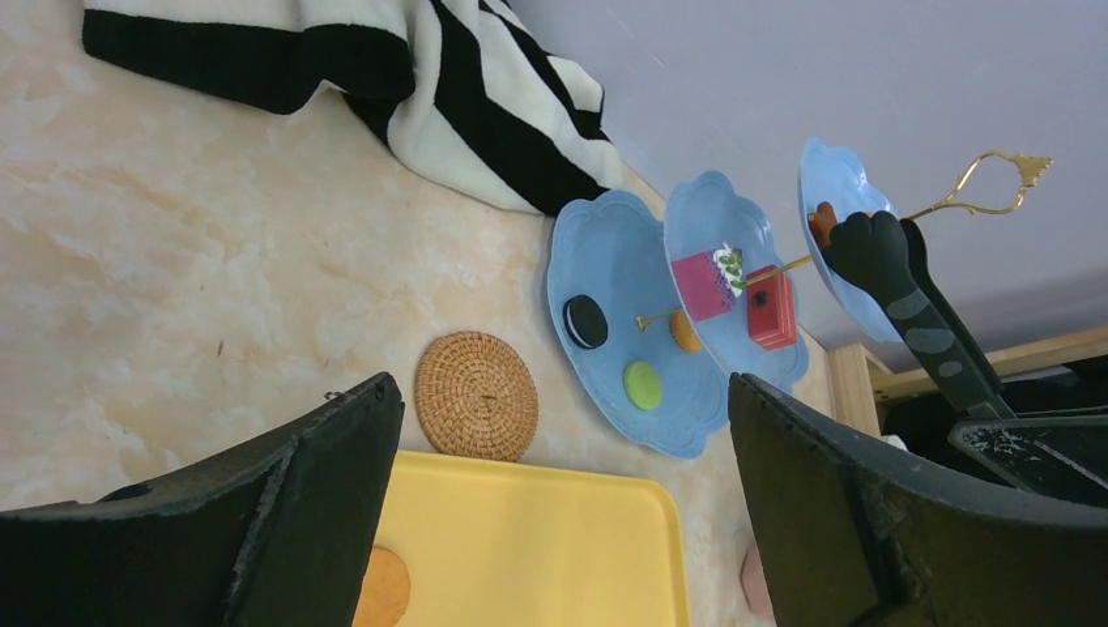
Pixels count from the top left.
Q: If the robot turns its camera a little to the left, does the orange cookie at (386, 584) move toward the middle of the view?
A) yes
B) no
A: A
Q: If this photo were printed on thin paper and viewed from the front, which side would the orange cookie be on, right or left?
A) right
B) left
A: B
